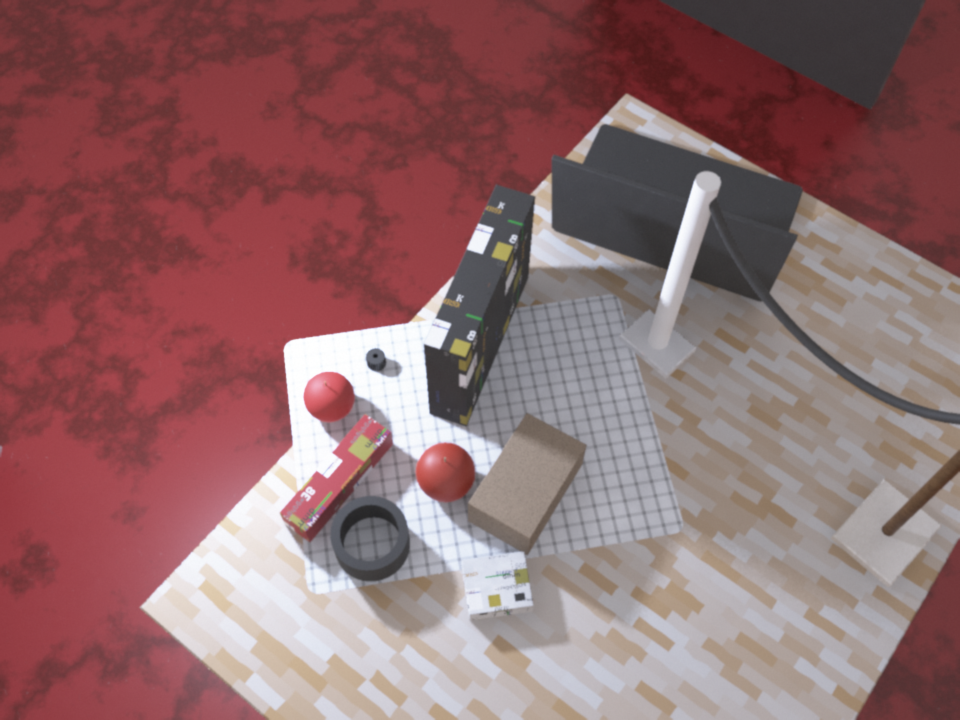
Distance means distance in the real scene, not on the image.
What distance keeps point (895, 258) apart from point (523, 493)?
2.386 ft

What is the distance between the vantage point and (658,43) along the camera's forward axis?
267.5 cm

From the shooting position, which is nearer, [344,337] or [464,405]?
[464,405]

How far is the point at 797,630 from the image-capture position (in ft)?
4.339

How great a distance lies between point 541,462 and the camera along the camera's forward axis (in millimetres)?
1360

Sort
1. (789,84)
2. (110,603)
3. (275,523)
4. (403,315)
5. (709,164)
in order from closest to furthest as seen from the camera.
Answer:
(275,523), (709,164), (110,603), (403,315), (789,84)

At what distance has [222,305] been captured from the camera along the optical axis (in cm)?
227.6

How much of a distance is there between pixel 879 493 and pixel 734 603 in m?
0.258

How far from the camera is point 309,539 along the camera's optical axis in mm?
1364

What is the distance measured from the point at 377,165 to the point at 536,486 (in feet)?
4.367

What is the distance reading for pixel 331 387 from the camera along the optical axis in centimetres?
141.4

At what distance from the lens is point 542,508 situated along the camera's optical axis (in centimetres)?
132.8

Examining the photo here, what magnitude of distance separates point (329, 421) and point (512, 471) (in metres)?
0.271

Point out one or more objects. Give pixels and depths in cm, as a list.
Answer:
- box (497, 586): 131.9 cm

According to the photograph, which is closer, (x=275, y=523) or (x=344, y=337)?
(x=275, y=523)

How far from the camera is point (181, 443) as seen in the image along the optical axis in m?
2.114

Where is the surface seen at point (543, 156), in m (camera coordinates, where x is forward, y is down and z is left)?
(2.489, -0.490, -0.153)

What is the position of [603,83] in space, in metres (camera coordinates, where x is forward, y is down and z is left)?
(2.605, -0.698, -0.312)
